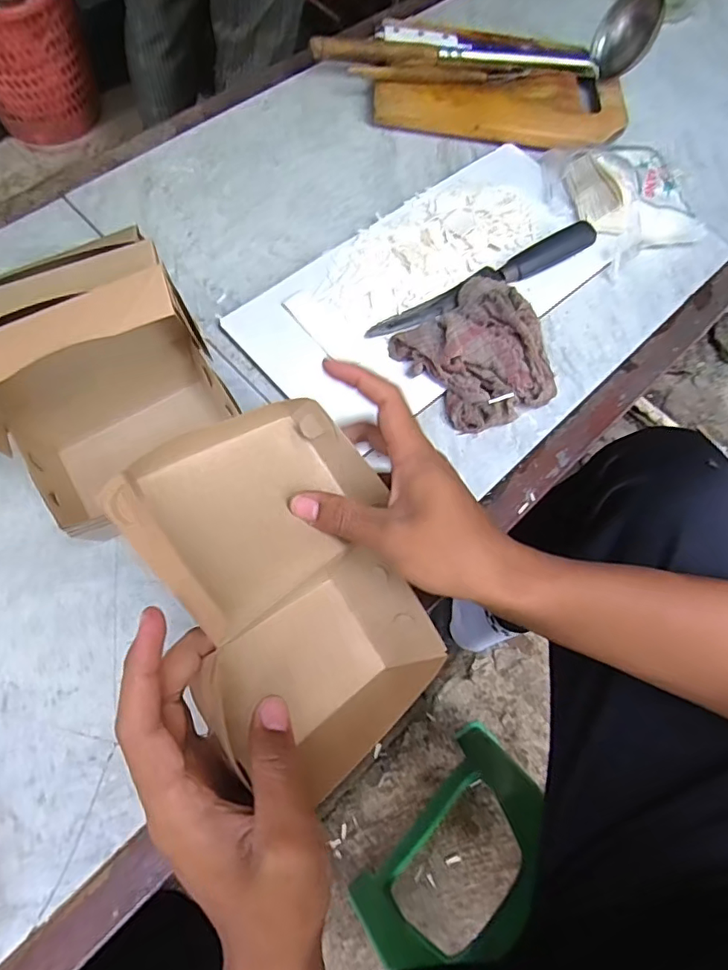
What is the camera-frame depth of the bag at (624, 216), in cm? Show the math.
Edges: (541, 158), (704, 235)
Physical span parallel to the image plane ≈ 18.6 cm
Span in pixels = sqrt((704 - 541)^2 + (235 - 158)^2) = 180 px
Focal length ≈ 550 px
Depth = focal length * physical span / span in pixels = 550 * 18.6 / 180 = 56.8 cm
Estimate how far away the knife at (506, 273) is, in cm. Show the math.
Edges: (367, 339), (594, 227)
Physical span parallel to the image plane ≈ 23.9 cm
Span in pixels = sqrt((594 - 367)^2 + (339 - 227)^2) = 253 px
Depth = focal length * physical span / span in pixels = 550 * 23.9 / 253 = 52.0 cm
